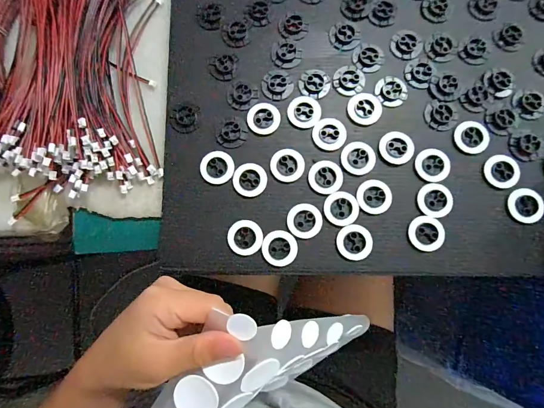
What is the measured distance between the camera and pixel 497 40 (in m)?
0.318

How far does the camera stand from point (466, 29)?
0.318 meters

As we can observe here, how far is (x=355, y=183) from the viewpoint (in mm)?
289

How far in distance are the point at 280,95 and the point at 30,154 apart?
0.214 metres

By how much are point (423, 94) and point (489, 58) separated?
0.066 meters

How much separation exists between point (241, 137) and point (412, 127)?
0.146 m

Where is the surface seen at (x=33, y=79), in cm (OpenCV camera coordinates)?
(-20.0, -10.4, 26.1)

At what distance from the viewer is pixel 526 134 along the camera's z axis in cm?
30.7

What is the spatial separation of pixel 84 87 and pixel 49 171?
7.6 centimetres

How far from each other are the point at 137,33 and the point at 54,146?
0.426 ft

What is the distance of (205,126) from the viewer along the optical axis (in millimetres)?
289

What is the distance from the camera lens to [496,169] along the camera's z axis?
0.300m

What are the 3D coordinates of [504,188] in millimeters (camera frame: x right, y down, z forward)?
(189, -13, 297)

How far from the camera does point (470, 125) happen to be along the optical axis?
0.302 metres

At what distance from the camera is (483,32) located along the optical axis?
1.044ft

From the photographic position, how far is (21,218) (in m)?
0.266

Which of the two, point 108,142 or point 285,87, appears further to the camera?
point 285,87

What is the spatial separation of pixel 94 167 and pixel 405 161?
261 millimetres

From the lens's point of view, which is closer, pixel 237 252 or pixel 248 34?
pixel 237 252

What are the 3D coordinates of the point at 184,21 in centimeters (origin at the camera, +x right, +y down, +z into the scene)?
(-8.2, -16.9, 30.3)

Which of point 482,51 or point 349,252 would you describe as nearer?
point 349,252
